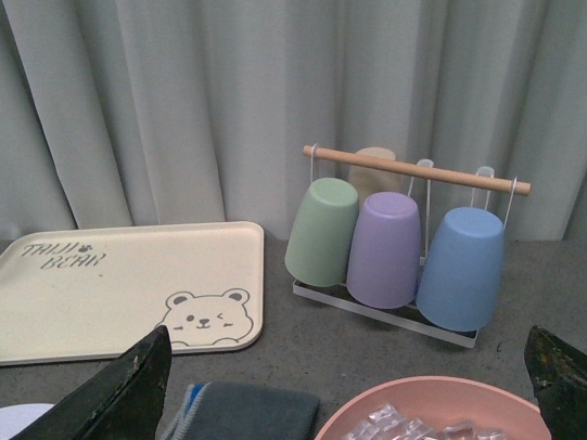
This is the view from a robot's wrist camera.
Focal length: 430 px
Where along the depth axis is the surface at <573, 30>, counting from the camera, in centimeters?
53.2 cm

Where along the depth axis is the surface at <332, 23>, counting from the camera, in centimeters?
54.0 cm

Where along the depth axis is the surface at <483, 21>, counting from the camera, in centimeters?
54.0 cm

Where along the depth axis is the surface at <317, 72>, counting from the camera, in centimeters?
56.0 cm

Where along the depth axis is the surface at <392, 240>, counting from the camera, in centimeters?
41.4 cm

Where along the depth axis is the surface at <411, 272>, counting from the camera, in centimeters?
43.3 cm

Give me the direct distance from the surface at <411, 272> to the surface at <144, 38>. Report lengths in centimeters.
41.5 cm

